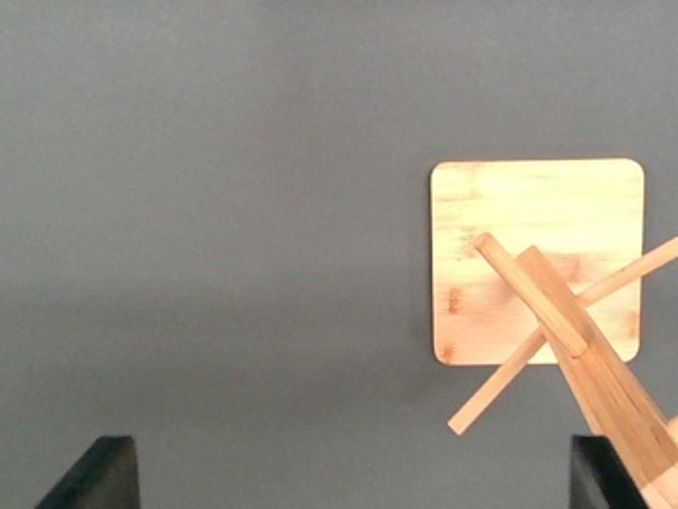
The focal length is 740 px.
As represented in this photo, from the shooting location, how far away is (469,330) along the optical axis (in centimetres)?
58.8

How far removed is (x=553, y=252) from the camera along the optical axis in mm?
565

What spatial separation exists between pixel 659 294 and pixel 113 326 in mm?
442

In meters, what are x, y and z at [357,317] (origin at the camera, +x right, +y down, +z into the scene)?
(0.015, 0.050, 0.600)

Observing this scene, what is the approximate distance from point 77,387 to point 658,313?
18.85 inches

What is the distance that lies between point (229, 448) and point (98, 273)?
18.1 centimetres

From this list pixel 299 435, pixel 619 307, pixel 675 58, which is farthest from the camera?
pixel 299 435

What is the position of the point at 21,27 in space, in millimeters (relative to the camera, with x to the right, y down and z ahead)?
(-246, -177, 577)

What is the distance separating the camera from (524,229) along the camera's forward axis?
1.846ft

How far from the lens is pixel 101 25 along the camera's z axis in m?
0.571

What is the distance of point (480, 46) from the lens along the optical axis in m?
0.547

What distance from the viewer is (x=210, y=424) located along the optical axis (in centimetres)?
63.1

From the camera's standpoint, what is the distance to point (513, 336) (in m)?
0.587

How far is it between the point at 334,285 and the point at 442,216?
0.340ft

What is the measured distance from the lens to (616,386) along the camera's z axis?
30.9 cm

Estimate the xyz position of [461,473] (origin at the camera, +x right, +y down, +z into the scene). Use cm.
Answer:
(10.3, 18.1, 62.0)

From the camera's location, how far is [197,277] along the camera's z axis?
0.605 meters

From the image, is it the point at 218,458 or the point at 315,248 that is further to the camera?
the point at 218,458

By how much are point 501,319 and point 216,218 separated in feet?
0.789

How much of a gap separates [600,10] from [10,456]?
0.604 meters

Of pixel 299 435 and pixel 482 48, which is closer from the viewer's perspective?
pixel 482 48

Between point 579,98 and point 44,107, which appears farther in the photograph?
point 44,107

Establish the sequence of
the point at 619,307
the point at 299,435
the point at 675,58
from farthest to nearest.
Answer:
the point at 299,435, the point at 619,307, the point at 675,58
